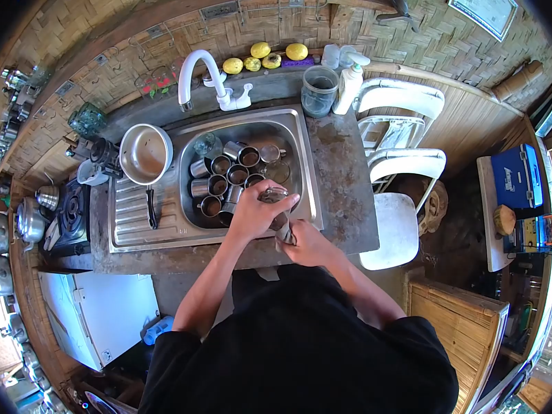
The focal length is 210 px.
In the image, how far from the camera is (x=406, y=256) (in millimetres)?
916

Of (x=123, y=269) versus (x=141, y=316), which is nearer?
(x=123, y=269)

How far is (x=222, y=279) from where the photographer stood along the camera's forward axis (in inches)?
14.09

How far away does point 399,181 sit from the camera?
1.277 metres

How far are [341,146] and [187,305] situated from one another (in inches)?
22.54

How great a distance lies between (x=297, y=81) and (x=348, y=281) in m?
0.552

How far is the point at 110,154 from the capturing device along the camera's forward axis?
0.517 metres

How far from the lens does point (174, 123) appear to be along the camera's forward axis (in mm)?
643

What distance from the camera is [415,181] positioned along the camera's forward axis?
1.212 m

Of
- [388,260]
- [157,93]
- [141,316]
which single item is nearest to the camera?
[157,93]

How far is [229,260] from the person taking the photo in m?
0.357

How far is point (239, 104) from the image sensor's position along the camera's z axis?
532mm

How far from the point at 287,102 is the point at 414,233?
2.924 ft

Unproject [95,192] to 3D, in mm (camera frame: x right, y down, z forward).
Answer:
(-726, -70, 620)

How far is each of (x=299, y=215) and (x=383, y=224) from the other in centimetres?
63.0

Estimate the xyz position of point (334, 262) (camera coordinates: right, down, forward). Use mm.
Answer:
(106, 100, 365)

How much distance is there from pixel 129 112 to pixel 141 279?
118.8 centimetres

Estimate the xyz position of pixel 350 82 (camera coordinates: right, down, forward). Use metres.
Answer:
(0.189, -0.322, 0.453)

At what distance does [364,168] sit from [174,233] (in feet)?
1.965

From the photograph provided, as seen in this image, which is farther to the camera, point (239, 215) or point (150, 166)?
point (150, 166)

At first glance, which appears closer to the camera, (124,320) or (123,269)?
(123,269)

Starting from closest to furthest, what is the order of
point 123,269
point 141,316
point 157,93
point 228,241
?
point 228,241 → point 157,93 → point 123,269 → point 141,316

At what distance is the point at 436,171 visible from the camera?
70.8 cm
